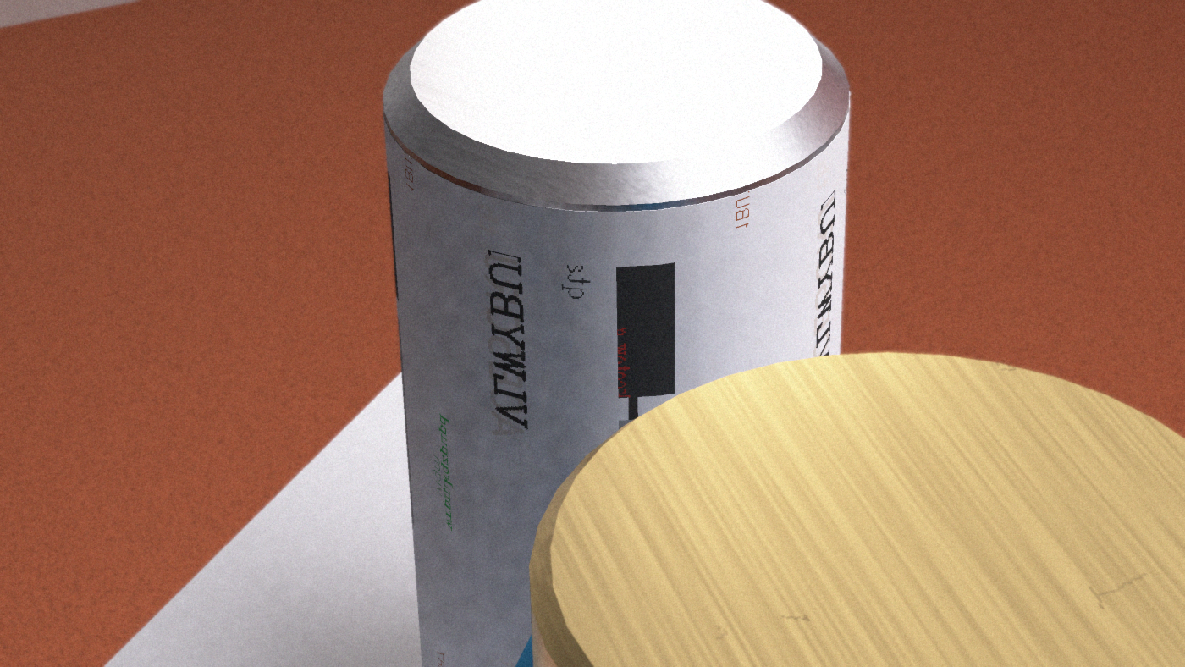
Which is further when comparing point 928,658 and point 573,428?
point 573,428

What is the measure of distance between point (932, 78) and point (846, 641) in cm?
321.9

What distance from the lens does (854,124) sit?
3.29 m

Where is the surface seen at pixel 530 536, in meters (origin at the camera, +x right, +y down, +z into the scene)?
(-0.009, 0.029, 0.372)

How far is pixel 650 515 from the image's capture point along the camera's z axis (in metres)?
0.24

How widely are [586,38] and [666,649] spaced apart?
16.4cm

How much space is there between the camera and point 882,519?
23.9 centimetres

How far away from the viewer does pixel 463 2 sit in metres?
3.62

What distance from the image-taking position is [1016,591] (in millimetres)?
229

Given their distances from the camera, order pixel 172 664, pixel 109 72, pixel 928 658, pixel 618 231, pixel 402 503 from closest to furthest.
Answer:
pixel 928 658 → pixel 618 231 → pixel 172 664 → pixel 402 503 → pixel 109 72

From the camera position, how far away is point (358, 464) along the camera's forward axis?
49.4 centimetres

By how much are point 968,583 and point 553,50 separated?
0.514ft

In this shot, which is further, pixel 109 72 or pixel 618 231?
pixel 109 72

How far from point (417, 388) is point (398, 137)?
0.133ft

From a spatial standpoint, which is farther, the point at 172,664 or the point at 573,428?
the point at 172,664

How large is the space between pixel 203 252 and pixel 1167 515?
2.86m

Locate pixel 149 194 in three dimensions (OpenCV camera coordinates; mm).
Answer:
(-543, -171, 3174)

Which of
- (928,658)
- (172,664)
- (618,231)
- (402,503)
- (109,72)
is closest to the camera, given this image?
(928,658)

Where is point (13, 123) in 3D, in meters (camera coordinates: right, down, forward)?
(-0.746, -0.271, 3.337)

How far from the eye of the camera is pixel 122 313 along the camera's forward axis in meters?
2.94

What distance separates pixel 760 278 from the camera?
35.2cm

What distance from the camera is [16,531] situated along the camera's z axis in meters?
2.60
